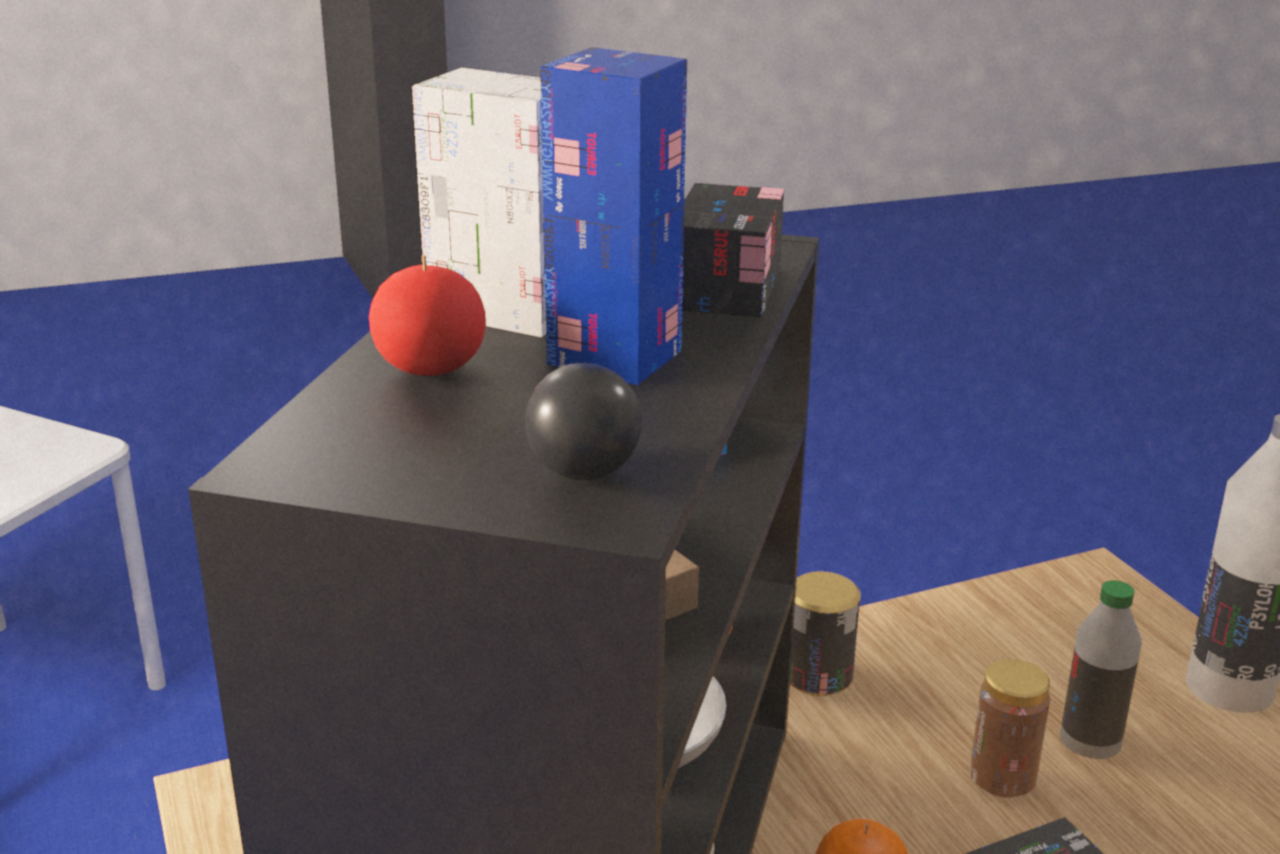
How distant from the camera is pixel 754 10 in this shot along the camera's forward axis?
4522mm

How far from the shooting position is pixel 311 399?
36.66 inches

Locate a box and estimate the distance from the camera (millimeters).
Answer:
[485,189], 995 millimeters

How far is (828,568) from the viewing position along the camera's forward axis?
9.363 ft

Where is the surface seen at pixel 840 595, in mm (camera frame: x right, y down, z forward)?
(203, 171, 1474)

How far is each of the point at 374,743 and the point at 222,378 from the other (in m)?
2.92

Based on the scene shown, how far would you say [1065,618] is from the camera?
5.366ft

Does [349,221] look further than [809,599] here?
Yes

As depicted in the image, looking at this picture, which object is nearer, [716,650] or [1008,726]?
[716,650]

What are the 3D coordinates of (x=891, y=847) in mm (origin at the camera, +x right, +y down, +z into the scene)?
(209, 349, 1207)

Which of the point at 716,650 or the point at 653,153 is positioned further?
the point at 716,650

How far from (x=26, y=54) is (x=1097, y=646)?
350.4cm

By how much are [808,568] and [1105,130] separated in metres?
2.94

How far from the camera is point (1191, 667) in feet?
4.97

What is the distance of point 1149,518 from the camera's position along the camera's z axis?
9.971 ft

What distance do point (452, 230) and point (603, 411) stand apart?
28.0cm

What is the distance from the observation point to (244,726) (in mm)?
893

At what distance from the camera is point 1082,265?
4412 millimetres
